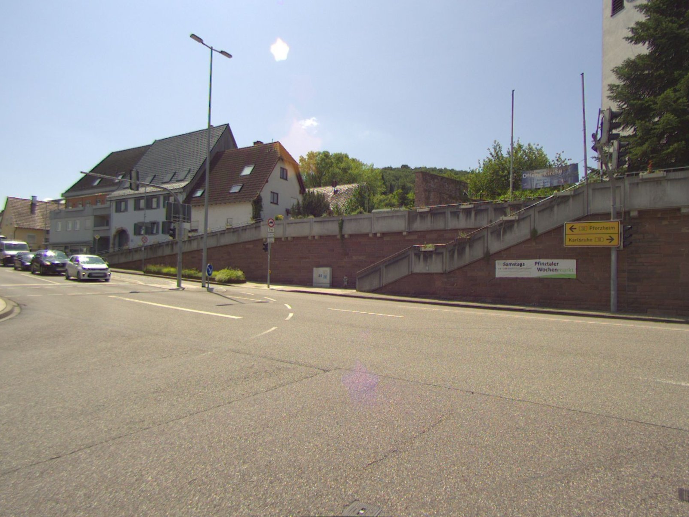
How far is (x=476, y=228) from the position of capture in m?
21.0

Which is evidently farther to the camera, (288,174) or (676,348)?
(288,174)

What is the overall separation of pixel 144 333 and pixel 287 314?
409 centimetres

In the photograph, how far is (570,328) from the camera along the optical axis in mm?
10225

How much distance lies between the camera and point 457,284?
2169cm

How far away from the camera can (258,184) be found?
1609 inches

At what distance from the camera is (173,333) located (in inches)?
330

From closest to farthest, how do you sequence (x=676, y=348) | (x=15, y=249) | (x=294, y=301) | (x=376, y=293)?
(x=676, y=348), (x=294, y=301), (x=376, y=293), (x=15, y=249)

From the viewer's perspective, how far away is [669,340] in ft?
28.1

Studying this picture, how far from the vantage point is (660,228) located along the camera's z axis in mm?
16782

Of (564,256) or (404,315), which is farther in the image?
(564,256)

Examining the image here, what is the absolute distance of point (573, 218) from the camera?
17994 millimetres

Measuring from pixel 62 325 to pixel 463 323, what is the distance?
9.09m

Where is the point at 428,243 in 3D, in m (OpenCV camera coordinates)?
(4.48, -0.76, 22.57)

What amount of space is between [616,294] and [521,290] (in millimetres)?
3759

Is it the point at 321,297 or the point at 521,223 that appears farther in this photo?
the point at 521,223

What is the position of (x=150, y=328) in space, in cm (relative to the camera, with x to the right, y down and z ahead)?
(-403, 139, 883)

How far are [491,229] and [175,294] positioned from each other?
14659 millimetres

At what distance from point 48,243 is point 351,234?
51.3 meters

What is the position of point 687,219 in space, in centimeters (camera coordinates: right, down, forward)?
(1325, -145, 1632)

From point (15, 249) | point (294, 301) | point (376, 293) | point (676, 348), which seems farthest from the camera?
point (15, 249)

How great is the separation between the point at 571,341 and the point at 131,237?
5099 cm

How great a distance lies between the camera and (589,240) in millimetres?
17608
